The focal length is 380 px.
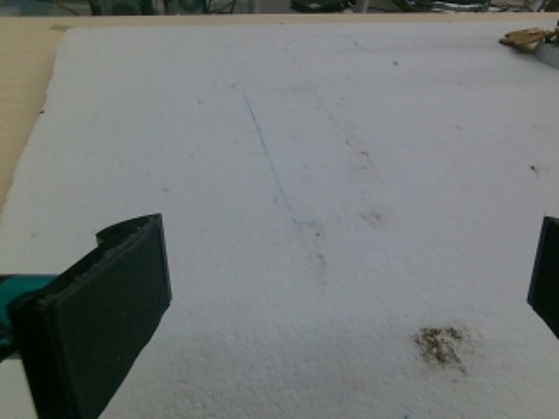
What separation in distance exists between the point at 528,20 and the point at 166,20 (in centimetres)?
43.4

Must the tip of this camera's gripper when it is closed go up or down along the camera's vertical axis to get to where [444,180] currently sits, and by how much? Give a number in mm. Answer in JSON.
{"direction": "up", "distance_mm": 25}

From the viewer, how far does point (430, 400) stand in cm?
14.0

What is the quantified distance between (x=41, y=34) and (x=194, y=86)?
0.198 metres

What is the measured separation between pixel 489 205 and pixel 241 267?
0.489 feet

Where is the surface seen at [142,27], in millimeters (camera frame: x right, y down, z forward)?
(-125, -167, 357)

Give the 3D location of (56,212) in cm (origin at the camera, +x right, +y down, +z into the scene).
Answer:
(-11.2, 0.1, 20.0)

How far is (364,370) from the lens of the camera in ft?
0.486

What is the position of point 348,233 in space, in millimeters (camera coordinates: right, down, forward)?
(36, 12, 196)

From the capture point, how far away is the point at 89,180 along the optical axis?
21.6cm

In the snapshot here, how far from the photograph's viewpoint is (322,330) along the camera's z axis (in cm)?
15.9

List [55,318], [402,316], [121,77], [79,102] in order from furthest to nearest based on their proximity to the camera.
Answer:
[121,77]
[79,102]
[402,316]
[55,318]

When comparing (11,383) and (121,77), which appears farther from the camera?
(121,77)

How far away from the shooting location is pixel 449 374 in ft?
0.483

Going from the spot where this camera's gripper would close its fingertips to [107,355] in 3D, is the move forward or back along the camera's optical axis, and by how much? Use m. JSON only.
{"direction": "back", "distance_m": 0.043}

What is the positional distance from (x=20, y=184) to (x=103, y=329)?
0.183m

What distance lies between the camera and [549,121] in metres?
0.283

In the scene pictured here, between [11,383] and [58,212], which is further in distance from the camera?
[58,212]

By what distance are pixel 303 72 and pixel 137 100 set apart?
0.429ft

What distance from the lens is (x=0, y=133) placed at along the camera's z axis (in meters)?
0.269

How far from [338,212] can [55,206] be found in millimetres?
146

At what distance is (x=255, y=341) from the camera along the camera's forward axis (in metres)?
0.156

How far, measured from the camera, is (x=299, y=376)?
146 millimetres

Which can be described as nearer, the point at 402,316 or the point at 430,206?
the point at 402,316

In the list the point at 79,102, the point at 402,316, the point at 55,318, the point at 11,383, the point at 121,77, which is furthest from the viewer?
the point at 121,77

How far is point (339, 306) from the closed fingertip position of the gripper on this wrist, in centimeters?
6.6

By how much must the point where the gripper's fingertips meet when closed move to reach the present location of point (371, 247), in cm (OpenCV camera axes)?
(2.8, 1.2, 7.8)
